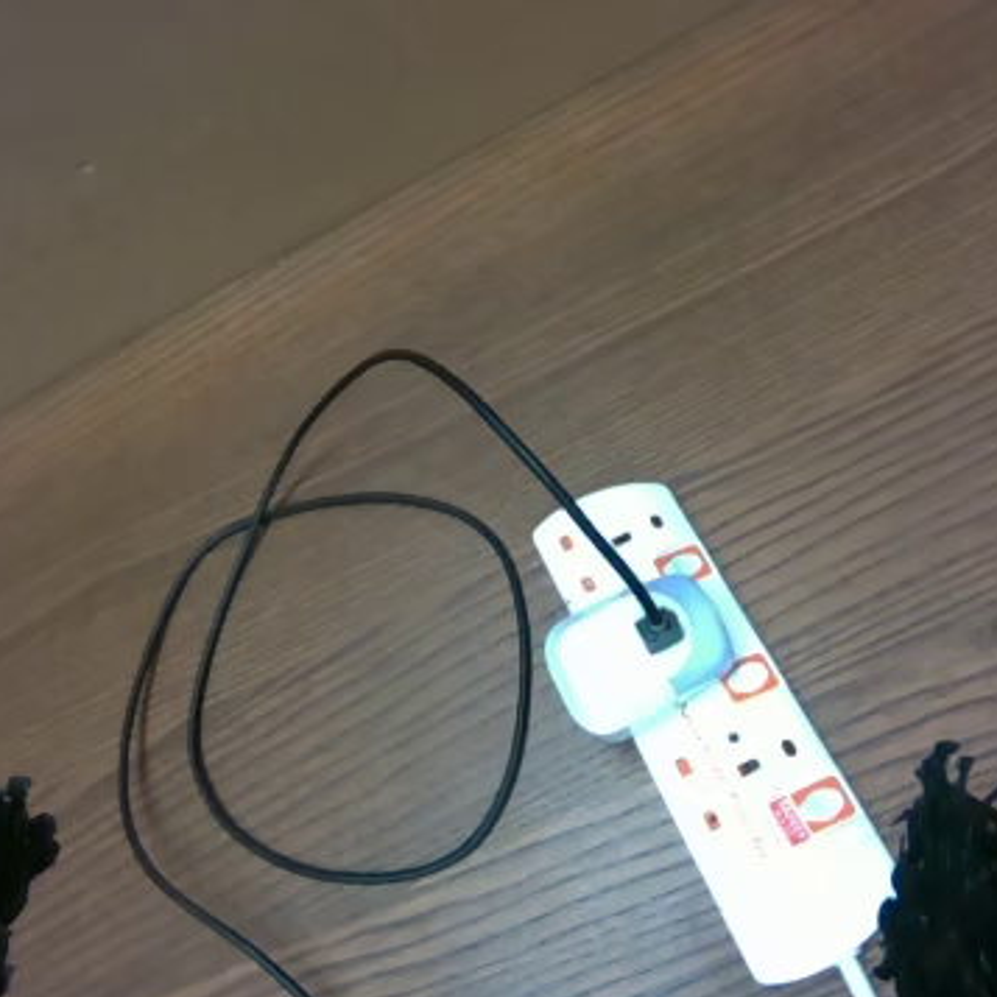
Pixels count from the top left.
the plug, width
Reply in plain English.
Answer: It measures about 48 millimeters.
How far away does the plug sit from the point where this was shot? Reply in plain English.
Answer: I'd say 349 millimeters.
The plug length? Reply in plain English.
Answer: Approximately 68 millimeters.
